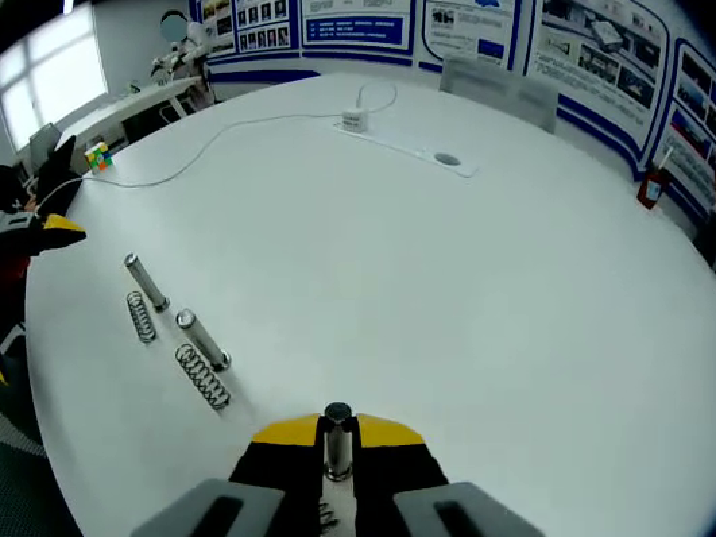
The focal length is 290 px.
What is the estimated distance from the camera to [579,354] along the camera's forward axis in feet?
0.602

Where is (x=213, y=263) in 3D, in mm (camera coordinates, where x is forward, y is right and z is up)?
(233, -129, 5)

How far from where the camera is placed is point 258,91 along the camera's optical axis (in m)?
0.735

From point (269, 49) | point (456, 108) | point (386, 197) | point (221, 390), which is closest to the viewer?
point (221, 390)

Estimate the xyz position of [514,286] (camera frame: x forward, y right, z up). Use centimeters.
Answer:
(23.1, 14.3, -1.5)

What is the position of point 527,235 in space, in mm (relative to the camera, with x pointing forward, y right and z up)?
(284, 195, 40)

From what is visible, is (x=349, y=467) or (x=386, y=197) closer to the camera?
(x=349, y=467)

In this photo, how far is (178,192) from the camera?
0.319 metres

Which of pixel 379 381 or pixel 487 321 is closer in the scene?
pixel 379 381

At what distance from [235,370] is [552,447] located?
229 millimetres

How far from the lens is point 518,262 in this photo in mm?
253

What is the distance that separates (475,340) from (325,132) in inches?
15.98

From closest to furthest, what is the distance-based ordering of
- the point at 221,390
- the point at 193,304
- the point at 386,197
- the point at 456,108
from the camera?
the point at 221,390 < the point at 193,304 < the point at 386,197 < the point at 456,108

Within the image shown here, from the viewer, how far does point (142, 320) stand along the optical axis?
0.181m

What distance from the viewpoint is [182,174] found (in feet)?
1.166

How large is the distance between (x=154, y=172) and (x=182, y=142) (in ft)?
0.409

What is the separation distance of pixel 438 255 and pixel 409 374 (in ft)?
0.387

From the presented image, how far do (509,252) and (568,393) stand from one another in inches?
5.89

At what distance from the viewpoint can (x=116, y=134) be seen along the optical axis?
232.9 cm

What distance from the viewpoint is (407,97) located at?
26.56 inches

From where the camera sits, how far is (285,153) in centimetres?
38.6

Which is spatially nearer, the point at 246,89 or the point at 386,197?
the point at 386,197

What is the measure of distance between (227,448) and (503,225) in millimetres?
329
